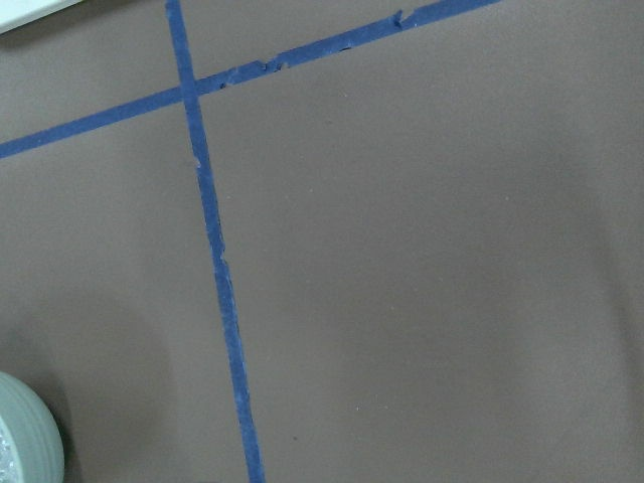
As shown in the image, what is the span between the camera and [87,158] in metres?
0.302

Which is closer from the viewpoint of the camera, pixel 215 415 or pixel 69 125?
pixel 215 415

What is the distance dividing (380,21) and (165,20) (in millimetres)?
135

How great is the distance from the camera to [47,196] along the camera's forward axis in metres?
0.309

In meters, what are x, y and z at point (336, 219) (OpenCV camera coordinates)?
(0.007, -0.011, 0.261)

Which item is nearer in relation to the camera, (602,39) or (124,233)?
(602,39)

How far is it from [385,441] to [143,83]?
258 mm

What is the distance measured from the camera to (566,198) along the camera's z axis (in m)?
0.233

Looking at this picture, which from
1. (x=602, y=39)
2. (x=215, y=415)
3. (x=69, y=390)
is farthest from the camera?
(x=69, y=390)

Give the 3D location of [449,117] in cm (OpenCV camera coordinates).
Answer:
(6.7, -6.5, 24.7)

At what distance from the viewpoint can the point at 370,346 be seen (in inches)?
10.05

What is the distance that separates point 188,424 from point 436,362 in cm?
15.3

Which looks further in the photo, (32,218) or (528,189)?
(32,218)

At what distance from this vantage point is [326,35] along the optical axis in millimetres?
264

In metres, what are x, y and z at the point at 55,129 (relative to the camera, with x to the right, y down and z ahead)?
(-0.177, -0.073, 0.308)

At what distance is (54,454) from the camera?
0.895ft

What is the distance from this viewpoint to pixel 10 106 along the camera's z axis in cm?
31.8

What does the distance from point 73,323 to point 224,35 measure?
0.677 feet

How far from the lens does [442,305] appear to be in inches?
9.70

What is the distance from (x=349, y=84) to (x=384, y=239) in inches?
3.52

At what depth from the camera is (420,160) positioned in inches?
9.85

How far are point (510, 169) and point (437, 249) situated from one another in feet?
0.180

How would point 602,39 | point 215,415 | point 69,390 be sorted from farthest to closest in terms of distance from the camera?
point 69,390 → point 215,415 → point 602,39
